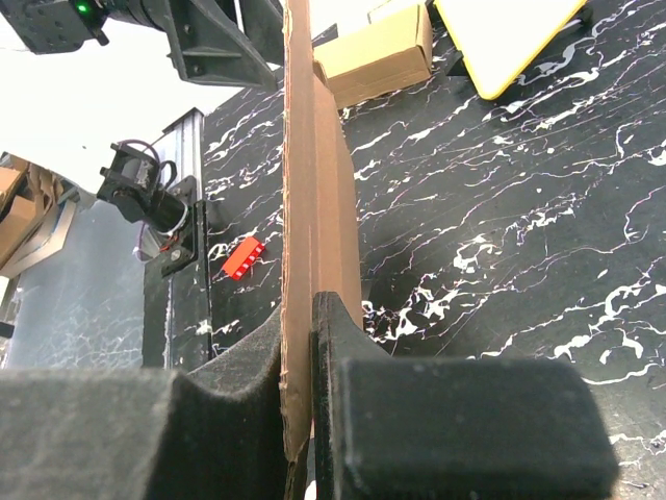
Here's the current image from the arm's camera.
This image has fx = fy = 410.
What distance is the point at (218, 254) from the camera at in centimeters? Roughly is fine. It's roughly 60 cm from the lens.
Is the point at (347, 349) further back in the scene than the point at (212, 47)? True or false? false
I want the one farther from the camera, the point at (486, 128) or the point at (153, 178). The point at (153, 178) is deeper.
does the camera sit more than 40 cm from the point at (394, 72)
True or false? true
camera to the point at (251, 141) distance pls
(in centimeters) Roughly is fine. It's roughly 70 cm from the lens.
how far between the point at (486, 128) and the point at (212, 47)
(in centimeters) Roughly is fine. 31 cm
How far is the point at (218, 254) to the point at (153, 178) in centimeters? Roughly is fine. About 15 cm apart.
